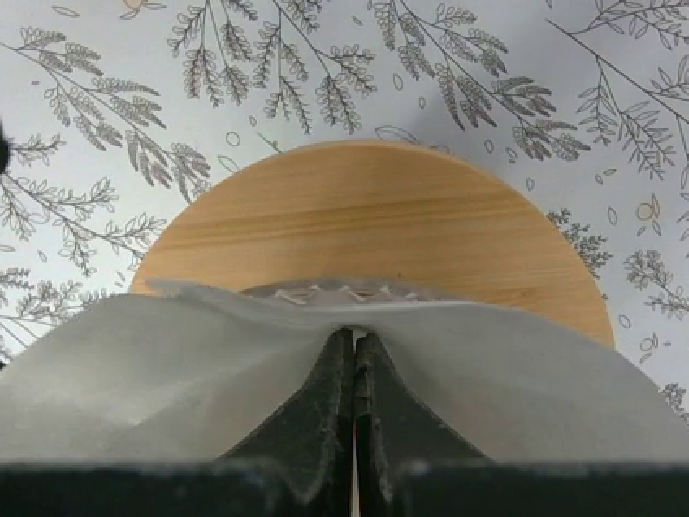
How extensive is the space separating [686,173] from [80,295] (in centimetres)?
28.1

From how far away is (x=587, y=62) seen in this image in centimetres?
26.1

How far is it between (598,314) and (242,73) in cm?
18.4

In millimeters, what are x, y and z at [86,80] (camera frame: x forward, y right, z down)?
(276, -110, -76)

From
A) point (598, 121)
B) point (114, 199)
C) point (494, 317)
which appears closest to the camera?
point (494, 317)

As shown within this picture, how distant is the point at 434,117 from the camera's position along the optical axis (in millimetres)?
271

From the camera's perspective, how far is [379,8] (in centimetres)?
26.1

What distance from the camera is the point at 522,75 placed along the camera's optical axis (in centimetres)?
26.4

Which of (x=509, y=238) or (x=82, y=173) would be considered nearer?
(x=509, y=238)

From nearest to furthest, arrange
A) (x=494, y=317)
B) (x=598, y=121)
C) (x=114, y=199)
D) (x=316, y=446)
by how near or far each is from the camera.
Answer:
(x=316, y=446), (x=494, y=317), (x=598, y=121), (x=114, y=199)

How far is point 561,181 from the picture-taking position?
0.904 feet

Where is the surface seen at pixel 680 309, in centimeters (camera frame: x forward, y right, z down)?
(28.9, 15.6, 2.4)

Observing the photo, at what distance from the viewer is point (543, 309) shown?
14.9 cm

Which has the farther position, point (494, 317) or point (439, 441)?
point (494, 317)

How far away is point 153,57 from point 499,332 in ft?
0.665

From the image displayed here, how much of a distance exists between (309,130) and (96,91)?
0.304ft

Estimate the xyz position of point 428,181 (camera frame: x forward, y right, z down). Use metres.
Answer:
(0.141, 0.019, -0.017)

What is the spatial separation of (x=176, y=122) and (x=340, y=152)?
15.9cm

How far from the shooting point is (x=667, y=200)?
10.83 inches

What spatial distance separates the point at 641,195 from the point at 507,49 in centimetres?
8.7

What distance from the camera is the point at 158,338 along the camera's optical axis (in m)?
0.140

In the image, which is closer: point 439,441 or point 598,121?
point 439,441

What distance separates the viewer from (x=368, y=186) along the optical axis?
0.143 m
